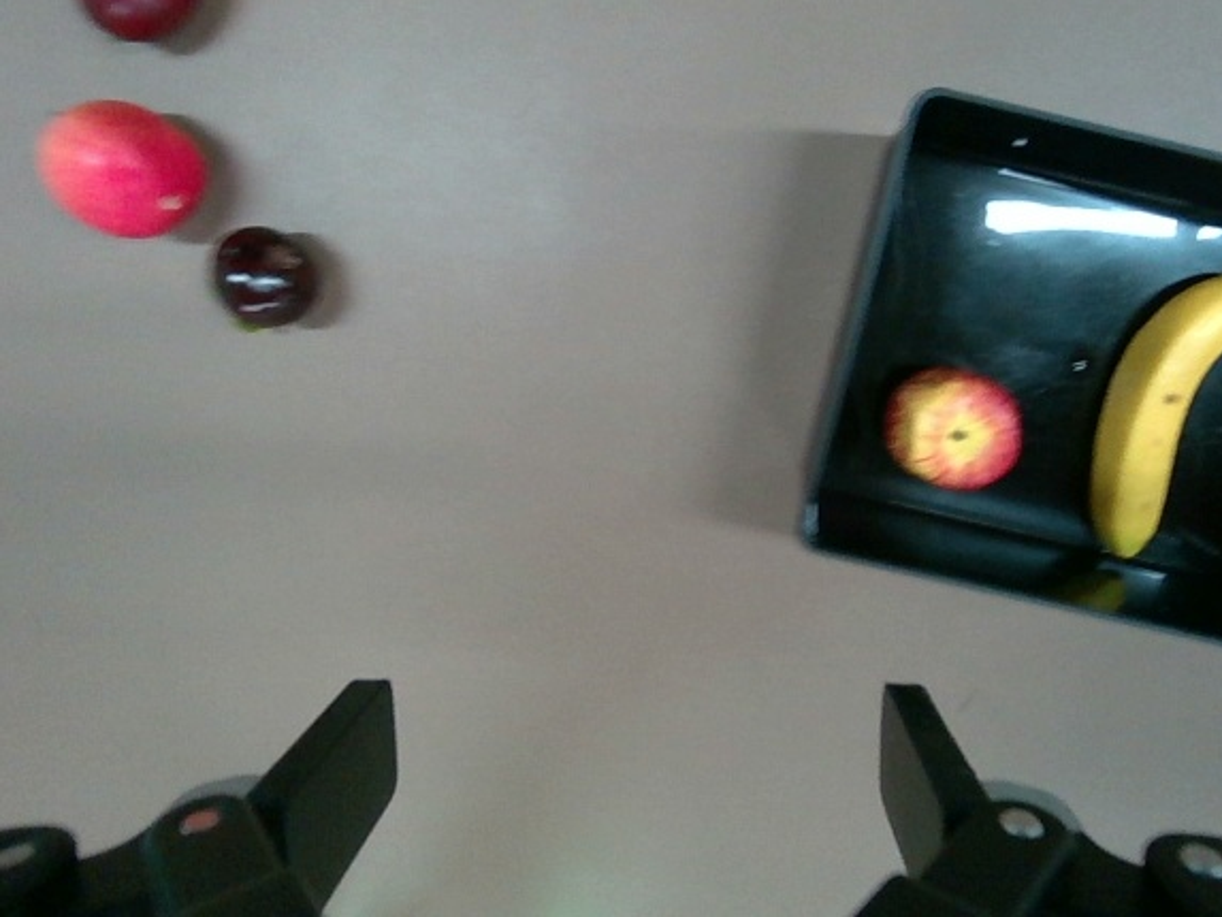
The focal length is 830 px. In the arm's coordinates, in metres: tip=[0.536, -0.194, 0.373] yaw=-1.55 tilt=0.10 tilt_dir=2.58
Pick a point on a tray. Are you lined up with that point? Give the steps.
Tray: at (1031, 233)
Where the gripper would land: (706, 410)
Gap right in the image ≈ 0.199 m
Gap up in the image ≈ 0.106 m
Image right, in the arm's axes = (cos(yaw), sin(yaw)) = (cos(-1.55), sin(-1.55)) = (0.021, -1.000)
Image up, in the arm's axes = (-sin(yaw), cos(yaw)) = (1.000, 0.021)
Move = gap right · image right + gap up · image up = 0.199 · (0.021, -1.000) + 0.106 · (1.000, 0.021) = (0.110, -0.197) m
Goal = tip + move = (0.536, -0.194) + (0.110, -0.197) = (0.646, -0.391) m
Length of the move = √(0.110² + (-0.197)²) = 0.226 m
Lined up (within 0.02 m)? 0.226 ≥ 0.02, so no
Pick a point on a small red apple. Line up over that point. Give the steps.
Small red apple: at (954, 425)
Where the gripper would land: (706, 410)
Gap right in the image ≈ 0.141 m
Gap up in the image ≈ 0.000 m
Image right, in the arm's axes = (cos(yaw), sin(yaw)) = (cos(-1.55), sin(-1.55)) = (0.021, -1.000)
Image up, in the arm's axes = (-sin(yaw), cos(yaw)) = (1.000, 0.021)
Move = gap right · image right + gap up · image up = 0.141 · (0.021, -1.000) + 0.000 · (1.000, 0.021) = (0.003, -0.141) m
Goal = tip + move = (0.536, -0.194) + (0.003, -0.141) = (0.539, -0.335) m
Length of the move = √(0.003² + (-0.141)²) = 0.141 m
Lined up before moving (within 0.02 m)? 0.141 ≥ 0.02, so no
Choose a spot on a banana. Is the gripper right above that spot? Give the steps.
Banana: at (1178, 346)
Where the gripper would land: (706, 410)
Gap right in the image ≈ 0.273 m
Gap up in the image ≈ 0.039 m
Image right, in the arm's axes = (cos(yaw), sin(yaw)) = (cos(-1.55), sin(-1.55)) = (0.021, -1.000)
Image up, in the arm's axes = (-sin(yaw), cos(yaw)) = (1.000, 0.021)
Move = gap right · image right + gap up · image up = 0.273 · (0.021, -1.000) + 0.039 · (1.000, 0.021) = (0.045, -0.272) m
Goal = tip + move = (0.536, -0.194) + (0.045, -0.272) = (0.581, -0.466) m
Length of the move = √(0.045² + (-0.272)²) = 0.276 m
Lined up (within 0.02 m)? 0.276 ≥ 0.02, so no
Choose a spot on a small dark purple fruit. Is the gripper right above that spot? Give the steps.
Small dark purple fruit: at (263, 267)
Where the gripper would land: (706, 410)
Gap right in the image ≈ -0.254 m
Gap up in the image ≈ 0.097 m
Image right, in the arm's axes = (cos(yaw), sin(yaw)) = (cos(-1.55), sin(-1.55)) = (0.021, -1.000)
Image up, in the arm's axes = (-sin(yaw), cos(yaw)) = (1.000, 0.021)
Move = gap right · image right + gap up · image up = -0.254 · (0.021, -1.000) + 0.097 · (1.000, 0.021) = (0.092, 0.256) m
Goal = tip + move = (0.536, -0.194) + (0.092, 0.256) = (0.628, 0.062) m
Length of the move = √(0.092² + 0.256²) = 0.272 m
Lined up (within 0.02 m)? 0.272 ≥ 0.02, so no
